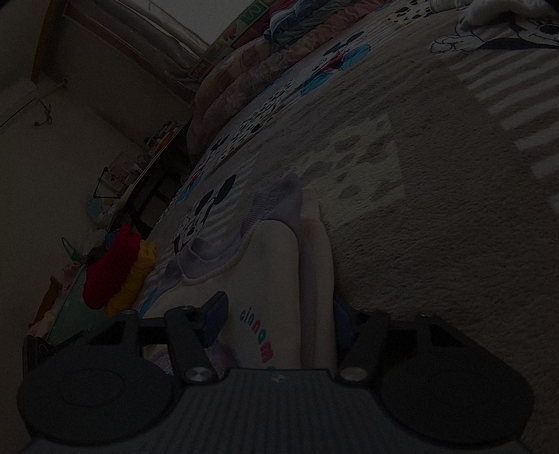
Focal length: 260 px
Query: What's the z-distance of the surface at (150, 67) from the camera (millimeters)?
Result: 1512 mm
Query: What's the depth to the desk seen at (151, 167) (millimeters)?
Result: 1536 mm
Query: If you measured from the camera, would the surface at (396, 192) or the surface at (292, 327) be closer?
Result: The surface at (292, 327)
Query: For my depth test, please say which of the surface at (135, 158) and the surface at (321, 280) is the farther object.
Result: The surface at (135, 158)
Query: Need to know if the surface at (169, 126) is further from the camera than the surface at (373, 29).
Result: Yes
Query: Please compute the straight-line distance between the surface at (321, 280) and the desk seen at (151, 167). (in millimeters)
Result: 1692 mm
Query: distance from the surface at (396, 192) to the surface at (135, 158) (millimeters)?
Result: 2440 mm
